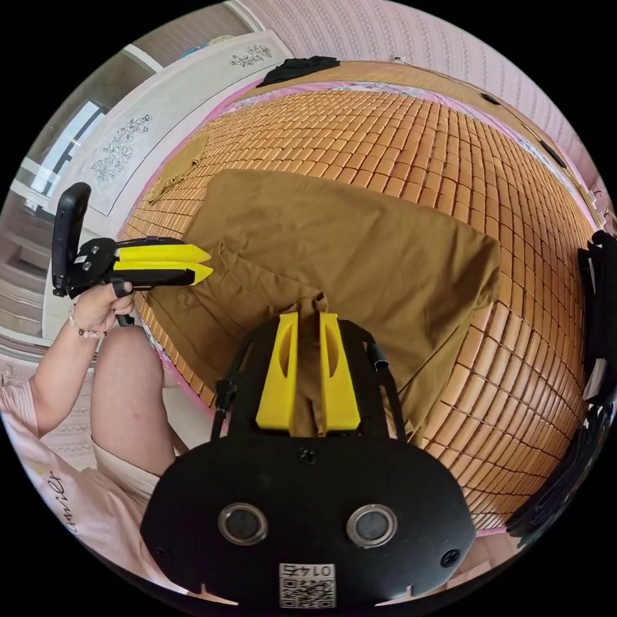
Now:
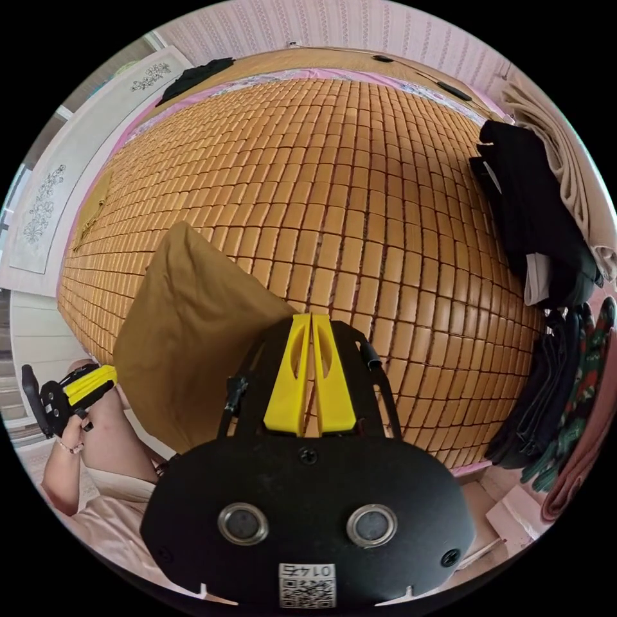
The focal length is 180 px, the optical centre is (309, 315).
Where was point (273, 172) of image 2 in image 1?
[444, 205]
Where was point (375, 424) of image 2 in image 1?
on the gripper
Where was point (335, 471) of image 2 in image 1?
on the gripper
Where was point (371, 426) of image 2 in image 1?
on the gripper
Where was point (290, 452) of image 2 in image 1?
on the gripper
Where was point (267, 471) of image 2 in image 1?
on the gripper
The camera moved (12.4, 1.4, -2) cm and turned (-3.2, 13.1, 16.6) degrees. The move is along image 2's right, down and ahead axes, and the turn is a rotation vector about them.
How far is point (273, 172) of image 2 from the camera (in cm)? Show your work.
Match in image 1: (444, 205)
Lens distortion: too large to triangulate
Estimated depth ≈ 19.0 cm
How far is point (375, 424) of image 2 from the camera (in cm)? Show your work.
Match in image 1: it moves with the camera, so can't triangulate
Estimated depth ≈ 5.6 cm
